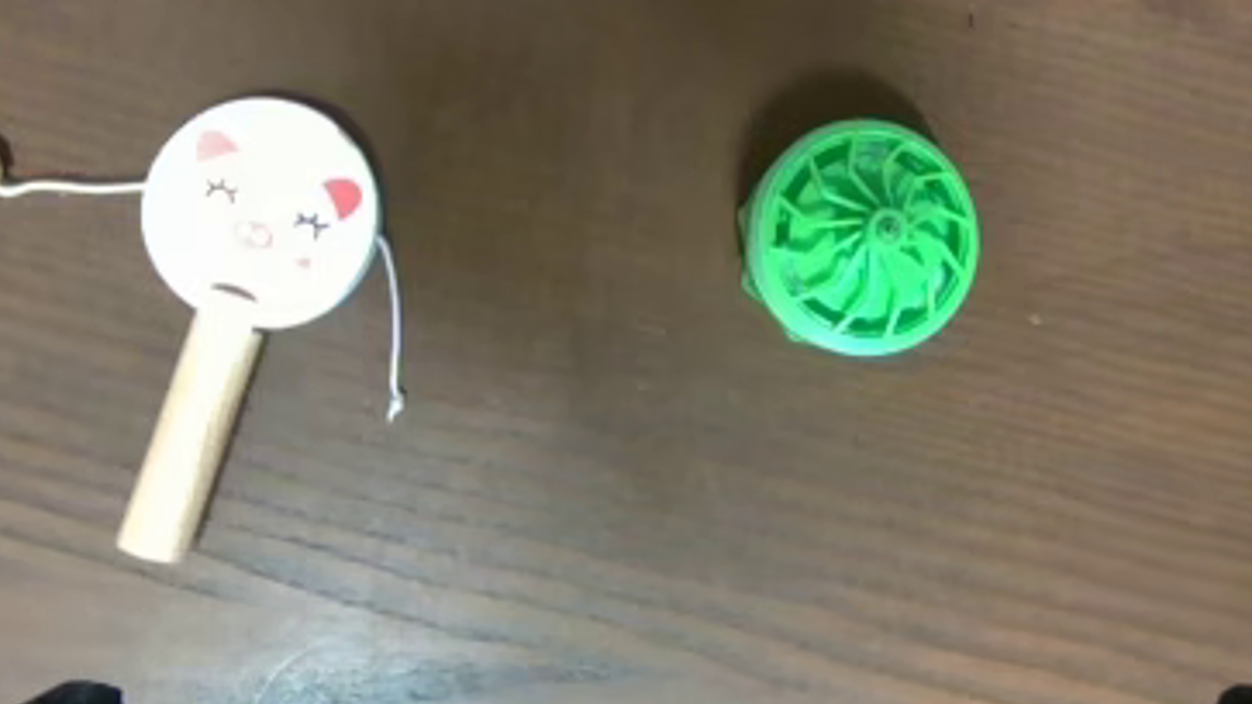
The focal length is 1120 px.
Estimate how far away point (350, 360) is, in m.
0.26
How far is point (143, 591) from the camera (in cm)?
24.9
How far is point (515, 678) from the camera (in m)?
0.26
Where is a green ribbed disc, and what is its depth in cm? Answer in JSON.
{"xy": [863, 239], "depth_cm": 24.1}
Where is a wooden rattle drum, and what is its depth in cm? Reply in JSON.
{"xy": [243, 246], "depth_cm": 24.1}
